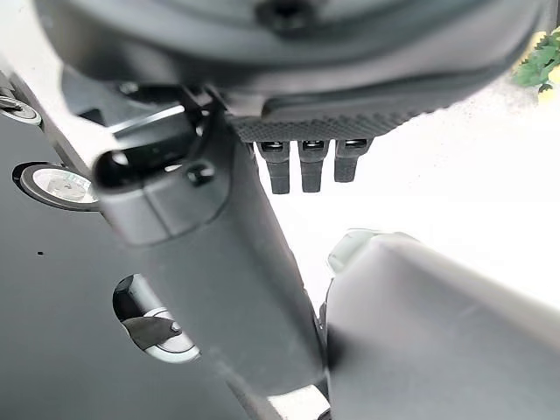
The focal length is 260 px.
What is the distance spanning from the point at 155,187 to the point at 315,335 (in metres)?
0.067

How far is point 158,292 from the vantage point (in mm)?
62

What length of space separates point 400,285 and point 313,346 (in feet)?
0.141

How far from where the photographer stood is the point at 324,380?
9.1 centimetres

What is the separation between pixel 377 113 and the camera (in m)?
0.064

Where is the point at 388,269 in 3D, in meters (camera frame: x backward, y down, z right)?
(-0.112, 0.022, 0.048)

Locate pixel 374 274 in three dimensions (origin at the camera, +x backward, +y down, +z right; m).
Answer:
(-0.115, 0.025, 0.042)

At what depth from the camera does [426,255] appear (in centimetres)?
11.4

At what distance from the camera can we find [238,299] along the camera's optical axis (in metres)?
0.065

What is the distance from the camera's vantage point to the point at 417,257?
0.111m

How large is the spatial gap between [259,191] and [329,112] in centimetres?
2.5

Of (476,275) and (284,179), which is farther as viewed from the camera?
(284,179)

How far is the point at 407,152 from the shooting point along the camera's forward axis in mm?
439

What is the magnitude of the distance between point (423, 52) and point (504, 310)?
54mm

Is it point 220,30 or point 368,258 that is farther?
point 368,258

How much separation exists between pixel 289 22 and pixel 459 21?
2.7 cm

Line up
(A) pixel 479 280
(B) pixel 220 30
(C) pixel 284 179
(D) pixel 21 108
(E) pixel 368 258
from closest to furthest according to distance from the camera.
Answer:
(B) pixel 220 30 → (A) pixel 479 280 → (E) pixel 368 258 → (C) pixel 284 179 → (D) pixel 21 108

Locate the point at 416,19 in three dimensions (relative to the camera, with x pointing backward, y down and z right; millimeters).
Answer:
(-41, -31, 22)

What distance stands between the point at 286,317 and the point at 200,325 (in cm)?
2.3

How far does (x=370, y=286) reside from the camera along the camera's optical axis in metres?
0.111

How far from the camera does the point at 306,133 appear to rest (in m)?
0.084

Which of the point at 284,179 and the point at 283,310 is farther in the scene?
the point at 284,179

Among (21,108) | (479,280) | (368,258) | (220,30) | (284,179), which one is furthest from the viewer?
(21,108)
